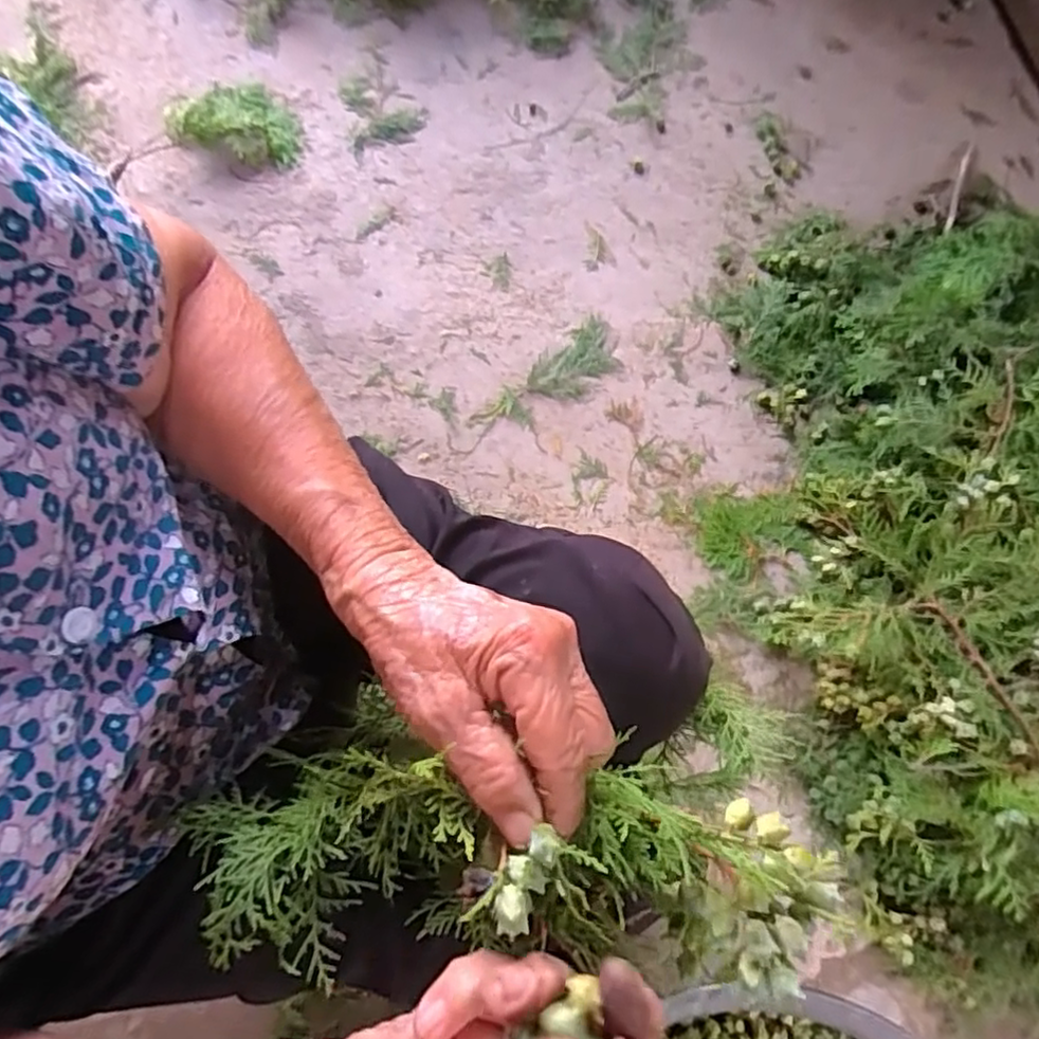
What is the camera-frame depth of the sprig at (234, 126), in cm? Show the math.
Edges: (168, 107), (302, 151)
Real size parallel to the image plane ≈ 19.4 cm
Size in the image = √((302 - 168)² + (151 - 107)²) = 141 px
Focal length ≈ 690 px
Distance = focal length · real size / size in the image = 690 · 19.4 / 141 = 94.9 cm
